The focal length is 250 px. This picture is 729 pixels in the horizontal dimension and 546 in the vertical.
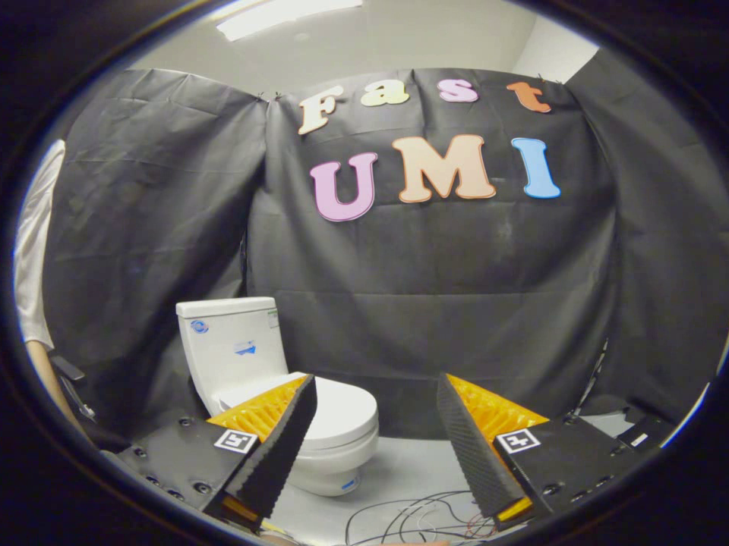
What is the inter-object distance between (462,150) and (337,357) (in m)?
0.99

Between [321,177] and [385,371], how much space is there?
0.90 meters

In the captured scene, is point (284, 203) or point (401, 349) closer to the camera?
point (401, 349)

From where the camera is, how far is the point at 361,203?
874mm

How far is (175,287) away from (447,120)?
1.24 m

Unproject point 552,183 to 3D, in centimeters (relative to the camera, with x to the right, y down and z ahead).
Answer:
(64.6, -37.3, 63.3)

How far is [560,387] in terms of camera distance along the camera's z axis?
0.59 metres

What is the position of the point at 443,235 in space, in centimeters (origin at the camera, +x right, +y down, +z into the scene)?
(25.6, -14.3, 77.3)

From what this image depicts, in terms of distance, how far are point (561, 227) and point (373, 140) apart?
0.78 meters

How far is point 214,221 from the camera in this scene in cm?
86.0

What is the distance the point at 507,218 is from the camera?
0.70 m

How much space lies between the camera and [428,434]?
30.28 inches

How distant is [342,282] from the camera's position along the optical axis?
910mm

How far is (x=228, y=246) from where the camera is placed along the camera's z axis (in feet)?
3.12

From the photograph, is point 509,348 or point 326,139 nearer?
point 509,348

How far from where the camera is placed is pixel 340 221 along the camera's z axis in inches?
35.94

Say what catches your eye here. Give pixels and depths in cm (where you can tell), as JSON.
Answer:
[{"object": "tank", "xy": [235, 345], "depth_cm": 65.2}, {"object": "pale floor", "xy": [409, 462], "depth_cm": 54.8}, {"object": "white toilet", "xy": [272, 379]}, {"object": "bright light strip", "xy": [288, 15]}, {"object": "toilet lid", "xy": [341, 413], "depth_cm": 45.5}, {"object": "person", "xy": [33, 250]}]
